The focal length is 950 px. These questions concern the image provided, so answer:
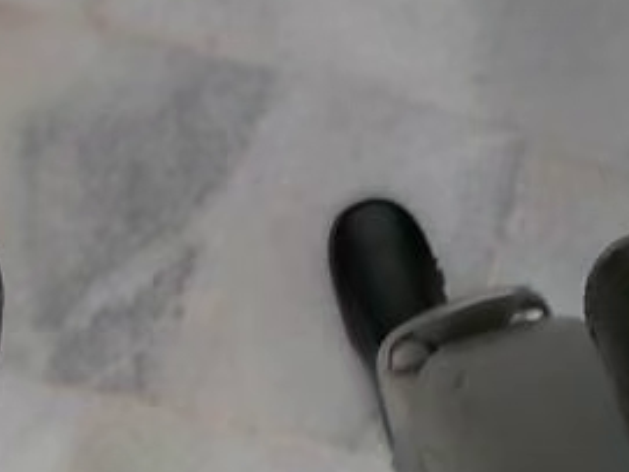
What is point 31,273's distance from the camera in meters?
0.644

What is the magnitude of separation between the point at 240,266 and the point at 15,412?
0.189 metres

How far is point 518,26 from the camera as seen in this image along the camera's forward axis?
65.6 cm

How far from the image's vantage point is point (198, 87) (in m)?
0.645

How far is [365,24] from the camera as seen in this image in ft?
2.131

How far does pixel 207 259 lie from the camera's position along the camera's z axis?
65.0 centimetres

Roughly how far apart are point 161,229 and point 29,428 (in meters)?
0.169

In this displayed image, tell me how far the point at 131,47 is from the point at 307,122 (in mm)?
132

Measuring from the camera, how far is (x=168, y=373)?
653mm

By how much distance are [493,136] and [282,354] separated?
209 mm

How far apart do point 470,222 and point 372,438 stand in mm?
164

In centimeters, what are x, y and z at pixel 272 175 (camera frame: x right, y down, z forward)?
(-2.9, -4.1, 65.0)

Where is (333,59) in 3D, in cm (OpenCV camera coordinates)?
(1.2, -12.1, 64.9)

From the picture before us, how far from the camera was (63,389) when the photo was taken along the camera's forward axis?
0.649m

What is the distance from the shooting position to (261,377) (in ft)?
2.153

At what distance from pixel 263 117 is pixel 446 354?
34.2cm

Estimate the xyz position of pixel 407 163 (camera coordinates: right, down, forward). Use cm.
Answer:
(6.3, -4.9, 65.4)

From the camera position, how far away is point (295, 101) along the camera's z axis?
0.649m
